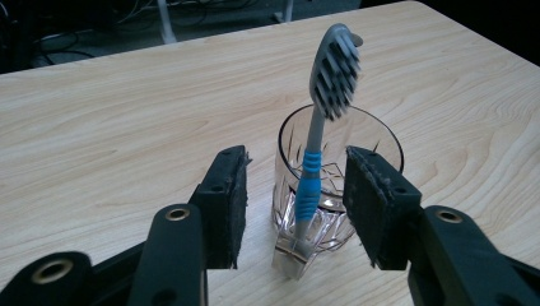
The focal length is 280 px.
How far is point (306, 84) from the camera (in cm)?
36.9
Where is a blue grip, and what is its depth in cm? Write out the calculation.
Location: (308, 193)
Endpoints: (299, 184), (320, 188)
Size in the image = sqrt((320 - 299)^2 + (188 - 184)^2) = 21 px
Physical size: about 1.1 cm
Distance from the camera = focal length * physical size / size in the image = 280 * 1.1 / 21 = 14.7 cm
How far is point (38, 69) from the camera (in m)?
0.346
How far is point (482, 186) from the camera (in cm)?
28.4
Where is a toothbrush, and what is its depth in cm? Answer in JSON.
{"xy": [336, 66], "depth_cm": 8.7}
